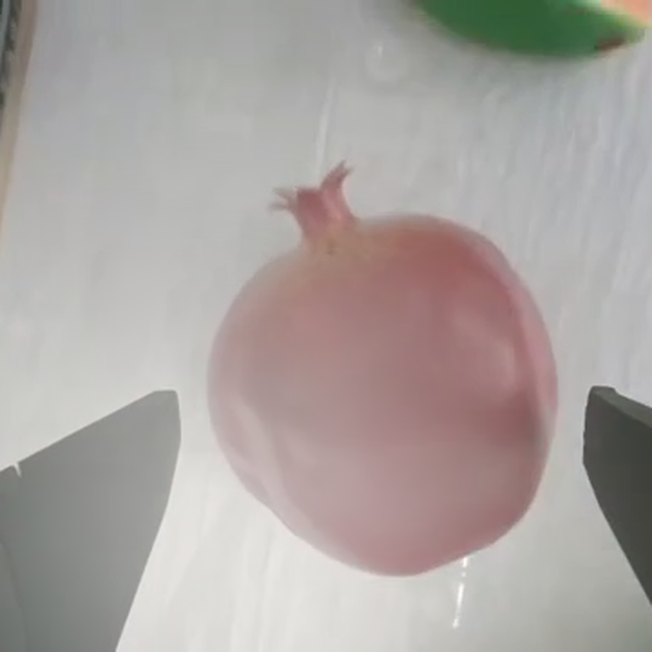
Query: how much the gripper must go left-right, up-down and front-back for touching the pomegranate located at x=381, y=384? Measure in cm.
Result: 0.2 cm left, 0.4 cm up and 0.7 cm forward
